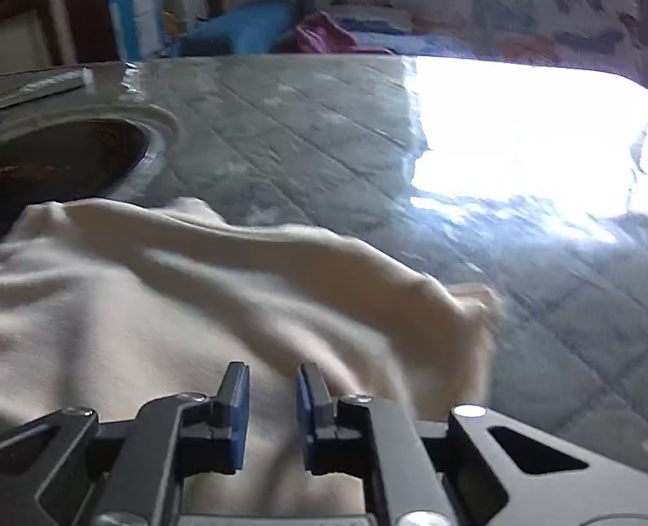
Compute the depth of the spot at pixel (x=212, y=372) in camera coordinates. Its depth is about 7.3 inches.
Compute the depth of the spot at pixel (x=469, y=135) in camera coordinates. Its depth is about 15.4 inches.
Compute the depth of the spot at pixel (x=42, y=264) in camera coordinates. Its depth is about 9.5 inches.
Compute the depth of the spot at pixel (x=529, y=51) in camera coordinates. Its depth is about 62.1 inches.
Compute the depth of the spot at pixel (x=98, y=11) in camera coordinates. Its depth is about 90.1 inches.
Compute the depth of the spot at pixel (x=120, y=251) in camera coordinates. Its depth is about 9.9 inches.
